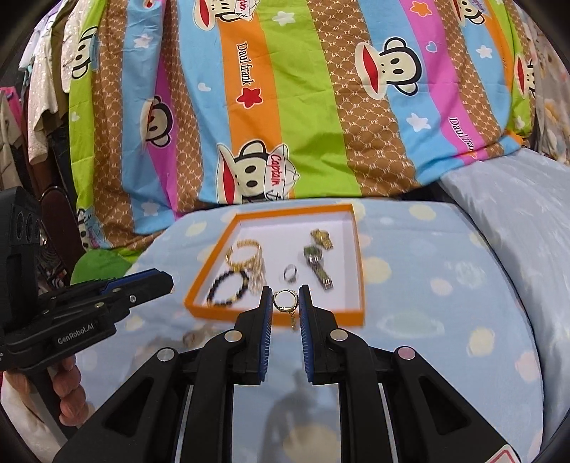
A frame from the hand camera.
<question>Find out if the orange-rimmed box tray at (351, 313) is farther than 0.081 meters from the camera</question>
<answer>Yes</answer>
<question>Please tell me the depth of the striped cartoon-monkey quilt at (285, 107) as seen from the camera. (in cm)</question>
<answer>48.9</answer>
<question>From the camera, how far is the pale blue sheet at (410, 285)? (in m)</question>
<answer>0.230</answer>
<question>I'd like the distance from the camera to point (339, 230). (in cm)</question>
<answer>34.6</answer>
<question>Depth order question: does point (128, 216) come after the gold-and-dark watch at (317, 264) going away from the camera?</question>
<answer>Yes</answer>
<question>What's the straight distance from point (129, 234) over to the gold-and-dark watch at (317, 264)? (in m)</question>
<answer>0.618</answer>
